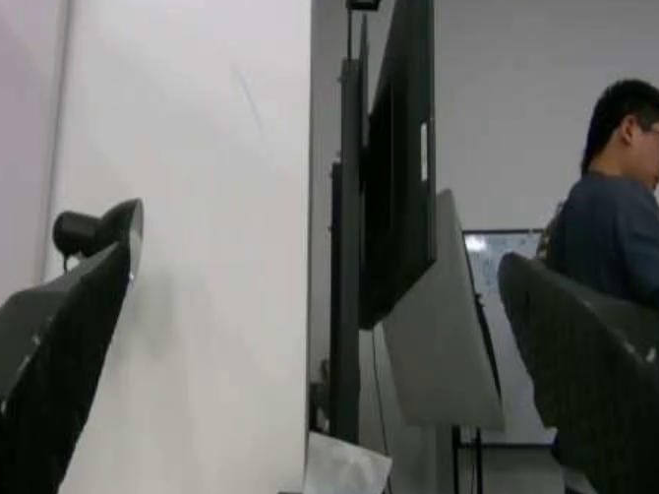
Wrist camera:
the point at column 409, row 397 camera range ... 2201 millimeters.
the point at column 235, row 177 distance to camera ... 944 millimeters.
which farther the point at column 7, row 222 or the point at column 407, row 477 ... The point at column 407, row 477.
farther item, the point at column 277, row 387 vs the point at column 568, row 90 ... The point at column 568, row 90.
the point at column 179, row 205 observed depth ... 937 millimeters.
